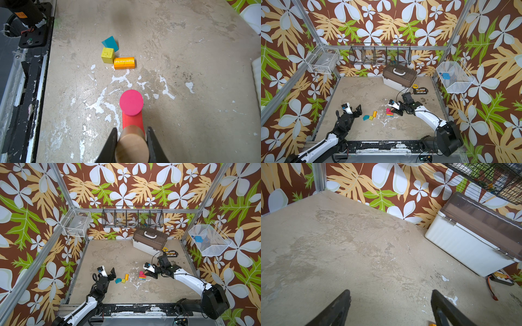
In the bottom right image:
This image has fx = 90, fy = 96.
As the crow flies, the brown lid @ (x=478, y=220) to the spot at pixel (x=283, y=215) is 25.7 inches.
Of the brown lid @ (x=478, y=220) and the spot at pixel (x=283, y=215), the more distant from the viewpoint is the brown lid @ (x=478, y=220).
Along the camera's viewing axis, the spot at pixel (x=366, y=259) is 10.4 inches out.
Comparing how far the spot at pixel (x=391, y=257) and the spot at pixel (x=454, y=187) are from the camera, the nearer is the spot at pixel (x=391, y=257).
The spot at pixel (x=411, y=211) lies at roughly 21.9 inches from the camera.
